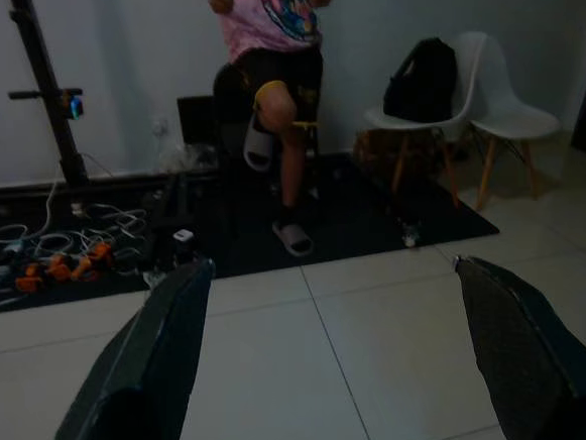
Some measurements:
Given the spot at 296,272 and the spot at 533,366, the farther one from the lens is the spot at 296,272.
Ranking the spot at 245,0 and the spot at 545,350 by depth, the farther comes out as the spot at 245,0.
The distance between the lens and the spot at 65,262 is 141.5 centimeters.
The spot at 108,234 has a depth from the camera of 160.8 centimeters.
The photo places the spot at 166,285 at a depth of 9.1 centimeters.
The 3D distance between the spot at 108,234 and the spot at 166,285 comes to 166.8 centimeters.
